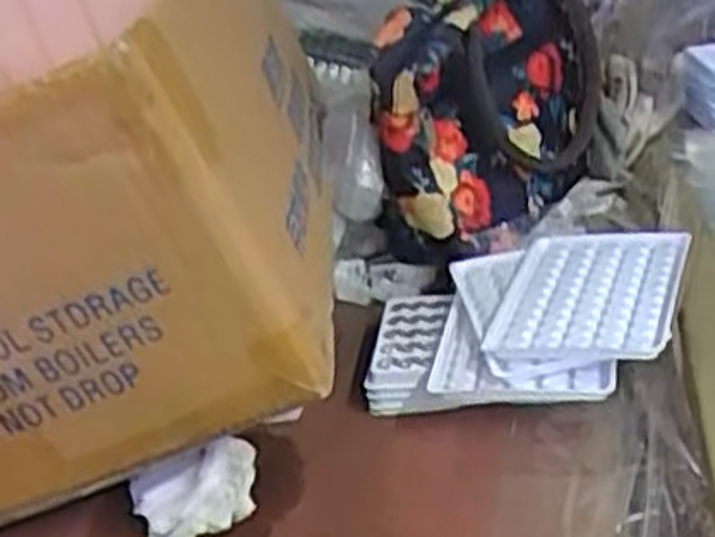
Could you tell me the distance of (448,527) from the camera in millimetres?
497

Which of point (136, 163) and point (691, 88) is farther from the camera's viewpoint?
point (691, 88)

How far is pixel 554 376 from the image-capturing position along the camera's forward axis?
0.535 metres

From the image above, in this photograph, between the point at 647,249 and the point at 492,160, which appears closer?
the point at 647,249

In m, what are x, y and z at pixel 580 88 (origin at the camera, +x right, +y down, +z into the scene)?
(0.161, -0.130, 0.776)

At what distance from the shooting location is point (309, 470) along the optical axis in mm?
548

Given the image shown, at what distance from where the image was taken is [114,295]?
1.459ft

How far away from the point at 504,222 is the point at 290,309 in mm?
228

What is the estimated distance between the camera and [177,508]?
50.7 cm

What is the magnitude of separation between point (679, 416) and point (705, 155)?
25.5 centimetres

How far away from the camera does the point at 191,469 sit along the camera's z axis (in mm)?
514

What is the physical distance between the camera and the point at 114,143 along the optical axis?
417 millimetres

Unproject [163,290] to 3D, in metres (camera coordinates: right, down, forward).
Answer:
(-0.076, 0.009, 0.445)

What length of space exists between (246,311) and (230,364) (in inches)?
0.99

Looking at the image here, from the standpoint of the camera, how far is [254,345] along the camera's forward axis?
0.458 metres

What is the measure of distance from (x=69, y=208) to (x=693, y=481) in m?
0.285

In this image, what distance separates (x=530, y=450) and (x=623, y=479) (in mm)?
57

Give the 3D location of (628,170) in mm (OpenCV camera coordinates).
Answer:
(194, -70, 766)

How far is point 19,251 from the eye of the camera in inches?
17.06

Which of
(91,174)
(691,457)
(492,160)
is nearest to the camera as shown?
(91,174)

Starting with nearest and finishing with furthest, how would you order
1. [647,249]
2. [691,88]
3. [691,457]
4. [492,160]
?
[691,457]
[647,249]
[492,160]
[691,88]

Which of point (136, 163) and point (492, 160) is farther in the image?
point (492, 160)

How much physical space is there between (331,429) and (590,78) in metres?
0.353
